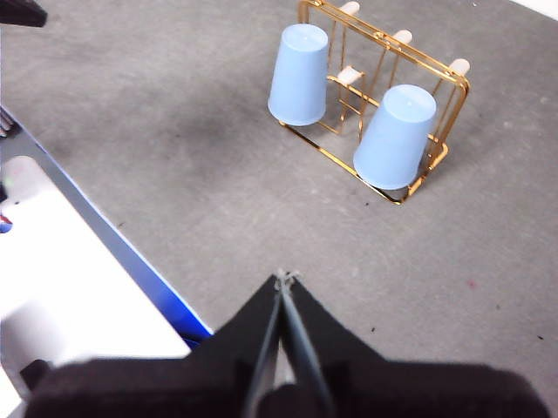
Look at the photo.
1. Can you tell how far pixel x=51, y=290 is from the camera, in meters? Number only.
0.469
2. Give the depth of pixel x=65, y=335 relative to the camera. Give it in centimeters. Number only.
44.4
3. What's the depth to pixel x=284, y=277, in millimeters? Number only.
124
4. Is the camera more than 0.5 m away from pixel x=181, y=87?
yes
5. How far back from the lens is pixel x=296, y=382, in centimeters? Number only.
10.2
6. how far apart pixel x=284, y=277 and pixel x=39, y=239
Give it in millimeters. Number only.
490
